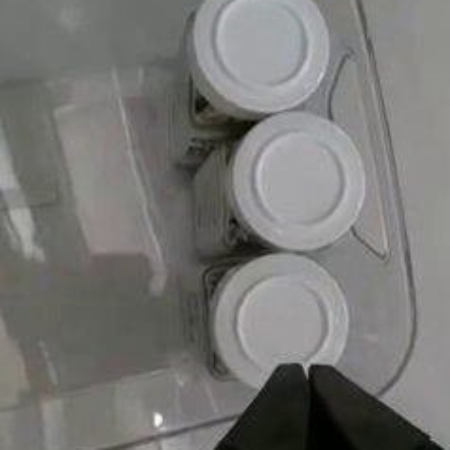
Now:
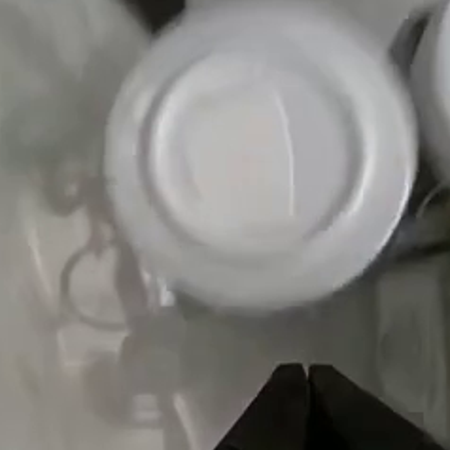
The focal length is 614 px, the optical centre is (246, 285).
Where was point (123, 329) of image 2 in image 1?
[25, 211]
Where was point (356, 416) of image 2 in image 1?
on the gripper
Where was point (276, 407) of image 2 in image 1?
on the gripper
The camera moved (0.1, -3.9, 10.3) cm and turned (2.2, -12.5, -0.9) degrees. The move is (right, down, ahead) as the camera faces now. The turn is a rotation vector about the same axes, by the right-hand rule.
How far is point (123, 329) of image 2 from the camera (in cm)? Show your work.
Same point in image 1: (25, 211)
Lens distortion: small
Without the rotation = (25, 211) rotated by (-2.2, 12.5, 0.9) degrees = (169, 236)
Disparity in y = 236 − 329 = -93 px
Pixels from centre = 236 − 285 = -49 px
Depth = (focal length × move down − pixels from centre × move ahead) / disparity = (614 × (-3.9) − (-49) × 10.3) / (-93) = (-2394.6 − (-504.7)) / (-93) = -1889.9 / (-93) = 20.3 cm
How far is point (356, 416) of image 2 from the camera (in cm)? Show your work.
Same point in image 1: it moves with the camera, so can't triangulate
Estimated depth ≈ 8.0 cm
